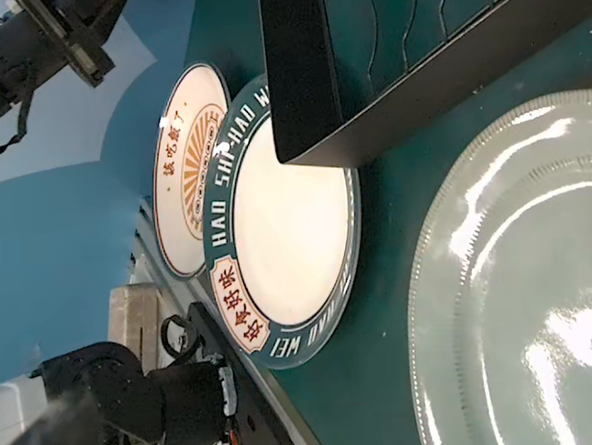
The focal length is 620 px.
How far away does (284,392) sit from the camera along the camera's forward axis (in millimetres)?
521

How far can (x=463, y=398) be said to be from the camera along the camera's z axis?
331 mm

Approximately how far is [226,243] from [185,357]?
115 mm

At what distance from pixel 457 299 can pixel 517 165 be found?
0.076 metres

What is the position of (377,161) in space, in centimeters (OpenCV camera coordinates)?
(5.6, -4.0, 40.7)

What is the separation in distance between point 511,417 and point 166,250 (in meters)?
0.444

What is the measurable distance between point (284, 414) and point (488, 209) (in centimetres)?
26.8

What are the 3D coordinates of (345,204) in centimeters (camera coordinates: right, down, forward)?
(3.6, -1.4, 42.3)

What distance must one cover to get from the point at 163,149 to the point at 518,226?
1.608ft

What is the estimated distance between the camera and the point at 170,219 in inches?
27.42

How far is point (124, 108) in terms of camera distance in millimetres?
778

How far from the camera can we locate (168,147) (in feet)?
2.311

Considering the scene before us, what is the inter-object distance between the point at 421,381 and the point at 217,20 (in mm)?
436

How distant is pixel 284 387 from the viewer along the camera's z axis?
518 millimetres

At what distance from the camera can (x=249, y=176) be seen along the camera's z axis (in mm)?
527

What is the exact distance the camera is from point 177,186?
0.688 metres

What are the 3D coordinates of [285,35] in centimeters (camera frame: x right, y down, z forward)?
(-0.6, -11.6, 39.5)

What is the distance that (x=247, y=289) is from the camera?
0.526 meters
